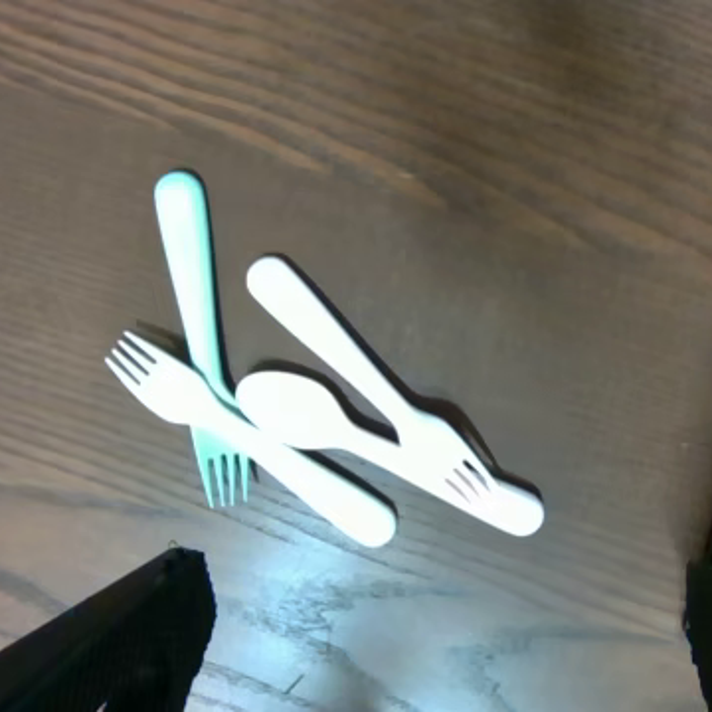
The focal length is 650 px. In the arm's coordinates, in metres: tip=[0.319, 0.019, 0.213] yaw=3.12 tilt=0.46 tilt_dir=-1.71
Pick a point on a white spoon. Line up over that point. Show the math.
White spoon: pixel (289, 406)
Spot straight below the gripper: (414, 429)
Offset right in the image ≈ -0.059 m
Offset up in the image ≈ 0.010 m
Image right, in the arm's axes = (cos(yaw), sin(yaw)) = (cos(3.12), sin(3.12)) = (-1.000, 0.022)
Image up, in the arm's axes = (-sin(yaw), cos(yaw)) = (-0.022, -1.000)
Move = offset right · image right + offset up · image up = -0.059 · (-1.000, 0.022) + 0.010 · (-0.022, -1.000) = (0.059, -0.011) m
Goal = tip + move = (0.319, 0.019) + (0.059, -0.011) = (0.378, 0.008) m
Length of the move = √(0.059² + (-0.011)²) = 0.060 m
Lined up before the move (within 0.02 m)? 0.060 ≥ 0.02, so no
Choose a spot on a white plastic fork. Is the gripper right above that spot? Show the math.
White plastic fork: pixel (430, 442)
Spot straight below the gripper: (414, 429)
Offset right in the image ≈ 0.008 m
Offset up in the image ≈ -0.006 m
Image right, in the arm's axes = (cos(yaw), sin(yaw)) = (cos(3.12), sin(3.12)) = (-1.000, 0.022)
Image up, in the arm's axes = (-sin(yaw), cos(yaw)) = (-0.022, -1.000)
Move = offset right · image right + offset up · image up = 0.008 · (-1.000, 0.022) + (-0.006) · (-0.022, -1.000) = (-0.008, 0.006) m
Goal = tip + move = (0.319, 0.019) + (-0.008, 0.006) = (0.311, 0.025) m
Length of the move = √((-0.008)² + 0.006²) = 0.010 m
Lined up (within 0.02 m)? 0.010 < 0.02, so yes
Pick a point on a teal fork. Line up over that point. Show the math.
Teal fork: pixel (180, 188)
Spot straight below the gripper: (414, 429)
Offset right in the image ≈ -0.111 m
Offset up in the image ≈ 0.113 m
Image right, in the arm's axes = (cos(yaw), sin(yaw)) = (cos(3.12), sin(3.12)) = (-1.000, 0.022)
Image up, in the arm's axes = (-sin(yaw), cos(yaw)) = (-0.022, -1.000)
Move = offset right · image right + offset up · image up = -0.111 · (-1.000, 0.022) + 0.113 · (-0.022, -1.000) = (0.109, -0.115) m
Goal = tip + move = (0.319, 0.019) + (0.109, -0.115) = (0.428, -0.096) m
Length of the move = √(0.109² + (-0.115)²) = 0.158 m
Lined up before the move (within 0.02 m)? 0.158 ≥ 0.02, so no
